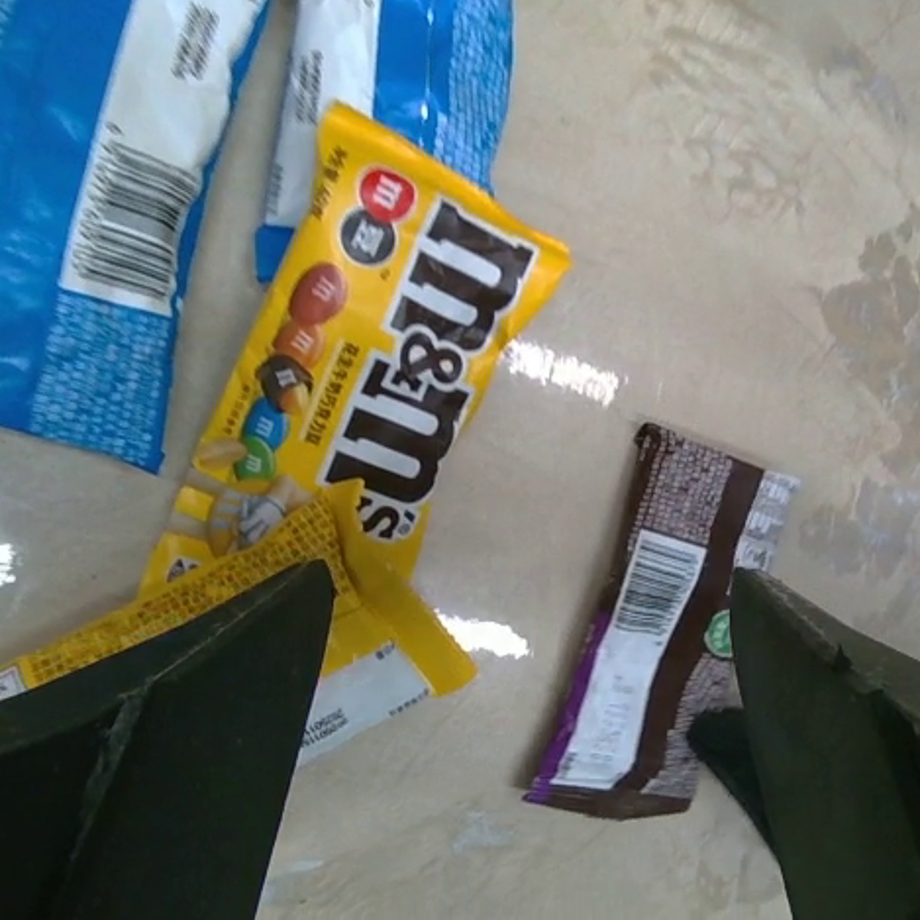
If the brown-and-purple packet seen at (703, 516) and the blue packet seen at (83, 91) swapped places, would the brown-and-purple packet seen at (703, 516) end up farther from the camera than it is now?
no
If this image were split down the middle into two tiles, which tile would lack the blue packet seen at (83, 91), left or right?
right
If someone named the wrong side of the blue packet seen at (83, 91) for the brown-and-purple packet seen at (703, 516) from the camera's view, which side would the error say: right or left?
left
